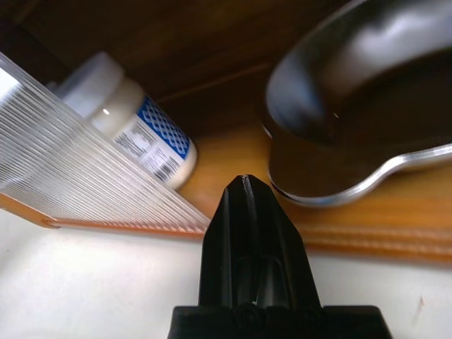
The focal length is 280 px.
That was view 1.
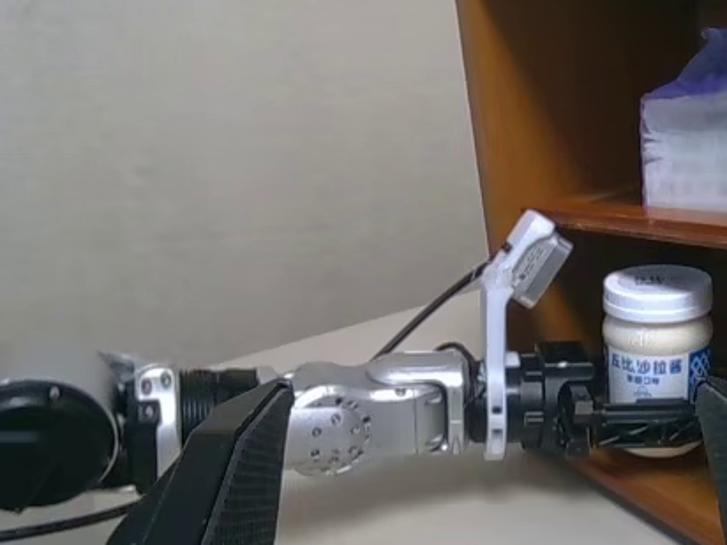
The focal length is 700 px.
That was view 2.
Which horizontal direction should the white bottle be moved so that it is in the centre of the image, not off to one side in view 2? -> left
